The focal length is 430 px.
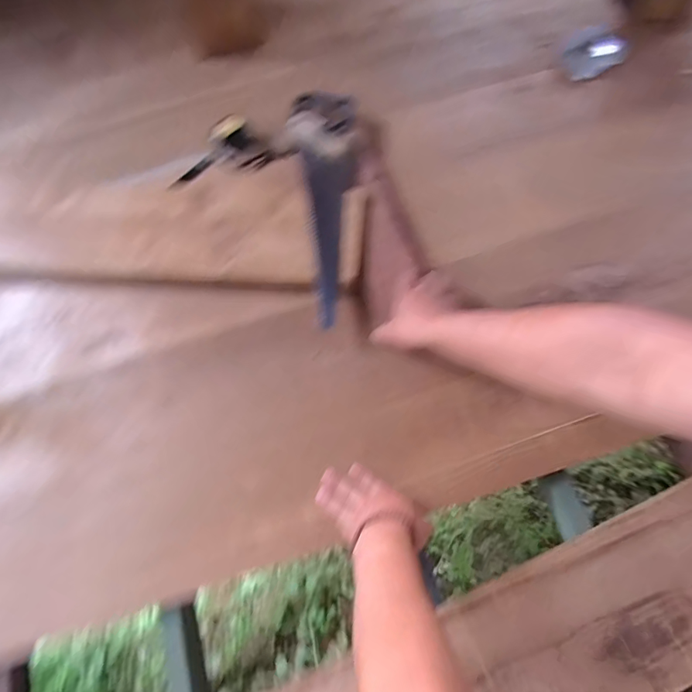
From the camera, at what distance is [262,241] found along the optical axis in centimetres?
68.8

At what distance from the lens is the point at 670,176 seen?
0.732 meters

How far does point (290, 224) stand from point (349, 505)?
16.86 inches

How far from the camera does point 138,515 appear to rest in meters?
0.574

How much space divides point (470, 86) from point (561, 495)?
768 mm

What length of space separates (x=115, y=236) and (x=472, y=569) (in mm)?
1382

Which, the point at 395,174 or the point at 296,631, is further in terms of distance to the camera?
the point at 296,631

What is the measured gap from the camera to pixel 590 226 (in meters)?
0.701

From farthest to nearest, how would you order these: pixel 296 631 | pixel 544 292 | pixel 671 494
pixel 296 631
pixel 544 292
pixel 671 494

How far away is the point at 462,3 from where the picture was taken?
0.935 m

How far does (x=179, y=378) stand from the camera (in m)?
0.645

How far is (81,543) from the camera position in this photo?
556 mm

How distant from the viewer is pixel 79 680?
139.9 centimetres

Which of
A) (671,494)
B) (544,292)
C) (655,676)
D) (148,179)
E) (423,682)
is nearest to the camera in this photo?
(423,682)

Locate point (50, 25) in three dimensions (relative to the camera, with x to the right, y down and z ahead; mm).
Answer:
(-522, -567, 767)

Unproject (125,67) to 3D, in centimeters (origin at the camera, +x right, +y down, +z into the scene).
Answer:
(-42.9, -54.0, 84.2)

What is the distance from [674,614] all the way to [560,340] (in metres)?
0.381

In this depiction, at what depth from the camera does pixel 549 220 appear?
0.710 meters

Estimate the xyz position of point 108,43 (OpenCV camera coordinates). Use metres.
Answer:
(-0.443, -0.564, 0.811)

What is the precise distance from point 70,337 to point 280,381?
13.08 inches

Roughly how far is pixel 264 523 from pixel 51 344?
427 millimetres

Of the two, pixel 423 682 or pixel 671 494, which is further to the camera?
pixel 671 494

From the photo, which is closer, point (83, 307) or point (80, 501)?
point (80, 501)
